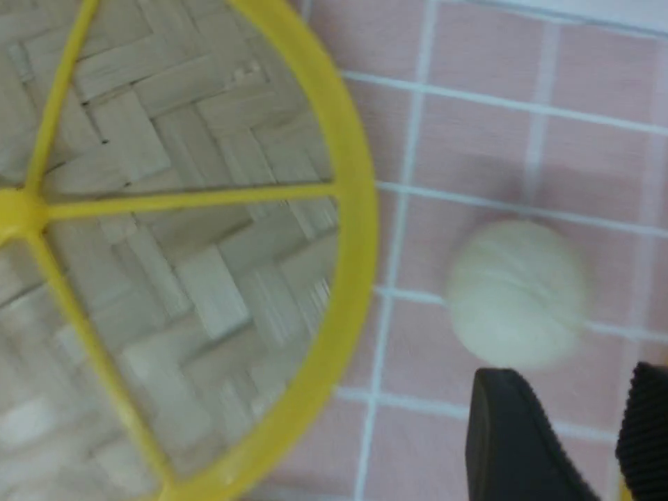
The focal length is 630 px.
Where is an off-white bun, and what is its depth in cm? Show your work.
Position in the image: (520, 277)
Opposite edges: (448, 284), (587, 304)
Span in the image = sqrt((587 - 448)^2 + (304 - 284)^2) = 140 px
Actual span ≈ 4.5 cm
Distance from the camera = focal length * actual span / span in the image = 630 * 4.5 / 140 = 20.2 cm
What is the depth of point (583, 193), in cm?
23.3
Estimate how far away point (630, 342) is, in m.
0.23
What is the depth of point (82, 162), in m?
0.20
